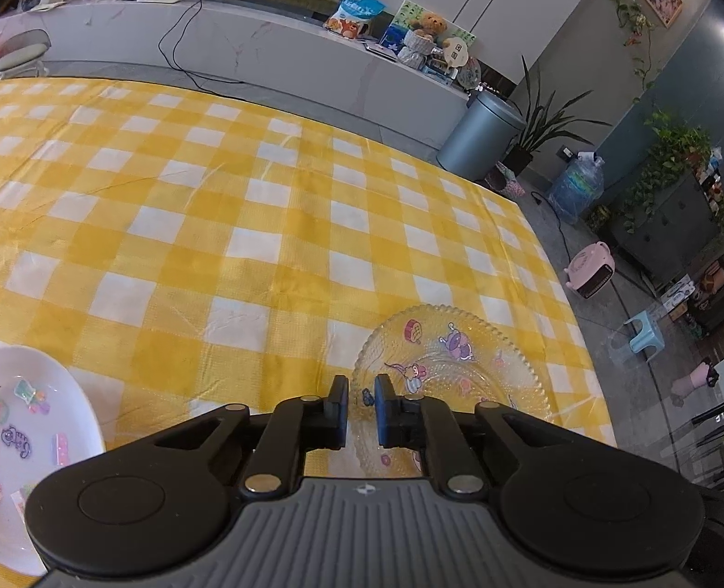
Find out if the grey-blue bin at column 479, row 136 is farther than 85 cm from the camera
(yes/no)
Yes.

Find the depth of the toy bear at column 433, row 25. A rough figure will do.
In camera coordinates, the toy bear at column 433, row 25 has a depth of 120 cm.

How far away does the pink heater at column 590, row 269 sit from the point where this was shot? A rough figure will do.
The distance between the lens and the pink heater at column 590, row 269 is 125 cm.

Tell me if the long white ledge at column 270, row 48 is beyond 60 cm from the camera. (yes/no)
Yes.

Which is nearest the camera out of the point at column 439, row 346 and the point at column 368, row 109?
Of the point at column 439, row 346 and the point at column 368, row 109, nearest the camera position is the point at column 439, row 346.

Report the depth value at the desk at column 224, row 223. A rough figure will do.
The estimated depth of the desk at column 224, row 223 from the camera is 20 cm.

